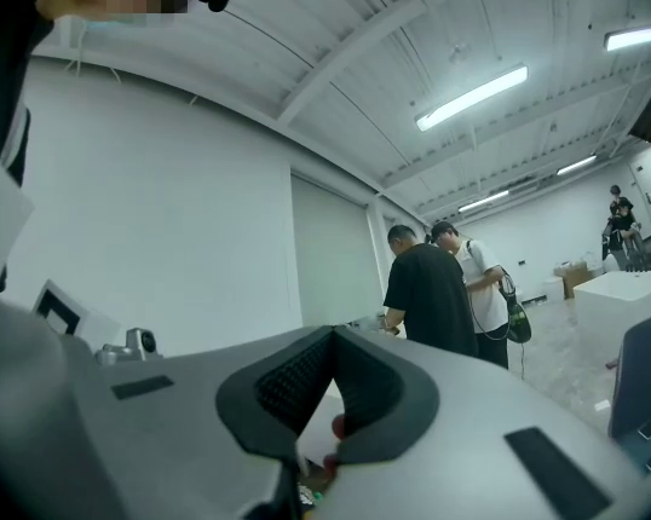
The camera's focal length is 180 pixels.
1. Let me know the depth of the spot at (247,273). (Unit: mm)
1099mm
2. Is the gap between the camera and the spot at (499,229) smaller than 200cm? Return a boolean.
False
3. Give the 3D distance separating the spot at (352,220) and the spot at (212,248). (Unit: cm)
181.4cm
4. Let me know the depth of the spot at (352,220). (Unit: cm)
240.2cm
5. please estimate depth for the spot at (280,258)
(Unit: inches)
50.9in
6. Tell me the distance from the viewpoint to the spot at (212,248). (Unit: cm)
97.5cm
